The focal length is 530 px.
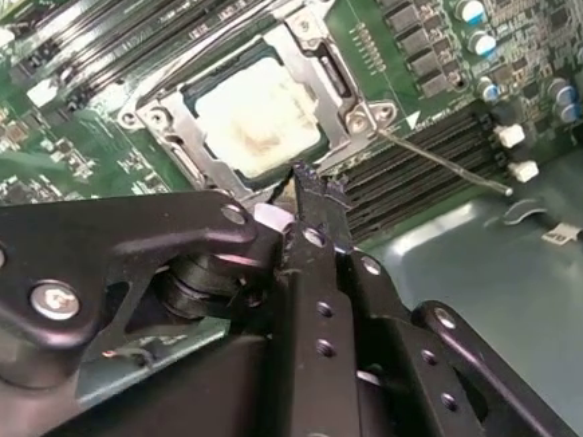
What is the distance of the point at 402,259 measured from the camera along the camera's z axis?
0.854ft

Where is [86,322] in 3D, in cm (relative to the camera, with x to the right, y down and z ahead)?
(-2.7, 1.4, 6.8)

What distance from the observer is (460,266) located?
0.785ft

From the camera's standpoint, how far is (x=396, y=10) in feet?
0.674

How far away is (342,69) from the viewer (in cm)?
21.7

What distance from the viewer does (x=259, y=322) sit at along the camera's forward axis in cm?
9.9

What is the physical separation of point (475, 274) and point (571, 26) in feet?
0.351

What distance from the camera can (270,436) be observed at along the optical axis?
0.064 metres

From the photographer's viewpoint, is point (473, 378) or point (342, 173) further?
point (342, 173)

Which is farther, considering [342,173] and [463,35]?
[342,173]

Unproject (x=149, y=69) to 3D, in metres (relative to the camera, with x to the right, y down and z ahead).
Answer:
(-0.057, -0.059, 0.211)

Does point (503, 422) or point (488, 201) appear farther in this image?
point (488, 201)

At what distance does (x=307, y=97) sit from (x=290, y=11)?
0.110 ft

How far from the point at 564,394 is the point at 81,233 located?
164mm

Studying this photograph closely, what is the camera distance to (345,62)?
211mm

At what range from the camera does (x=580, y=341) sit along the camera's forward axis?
18.6cm

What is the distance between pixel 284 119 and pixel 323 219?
92 millimetres

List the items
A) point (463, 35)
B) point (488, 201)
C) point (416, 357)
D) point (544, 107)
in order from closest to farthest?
point (416, 357) → point (463, 35) → point (544, 107) → point (488, 201)

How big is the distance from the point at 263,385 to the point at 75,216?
0.134 feet

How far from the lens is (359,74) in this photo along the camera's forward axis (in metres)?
0.220

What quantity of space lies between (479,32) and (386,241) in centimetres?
10.4

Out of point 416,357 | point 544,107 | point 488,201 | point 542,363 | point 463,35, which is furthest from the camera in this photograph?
point 488,201

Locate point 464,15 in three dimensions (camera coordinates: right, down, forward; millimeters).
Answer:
(65, -76, 202)
